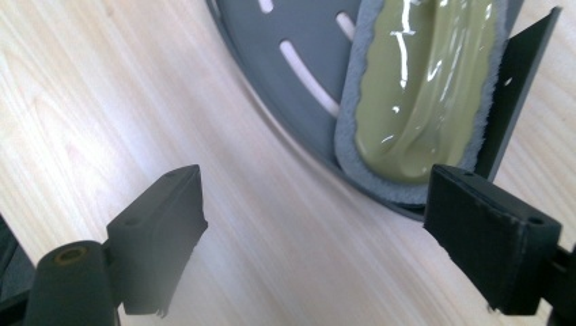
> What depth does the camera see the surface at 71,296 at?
5.1 cm
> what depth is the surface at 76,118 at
20.5 cm
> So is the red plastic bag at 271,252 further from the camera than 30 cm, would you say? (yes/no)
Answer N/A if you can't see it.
N/A
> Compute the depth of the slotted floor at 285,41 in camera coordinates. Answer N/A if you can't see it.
19.2 cm
